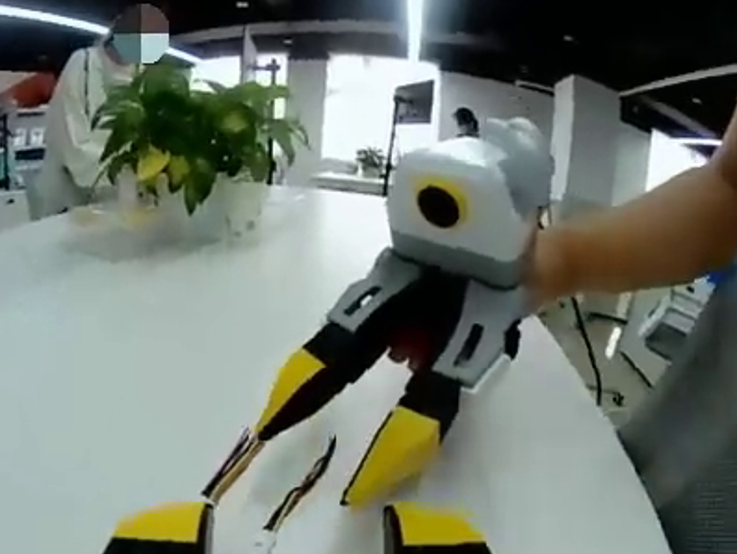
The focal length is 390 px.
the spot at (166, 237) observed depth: 600 millimetres
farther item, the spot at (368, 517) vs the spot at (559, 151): the spot at (559, 151)
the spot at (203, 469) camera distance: 180 millimetres
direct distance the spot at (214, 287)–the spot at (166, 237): 235 millimetres
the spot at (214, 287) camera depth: 445 millimetres
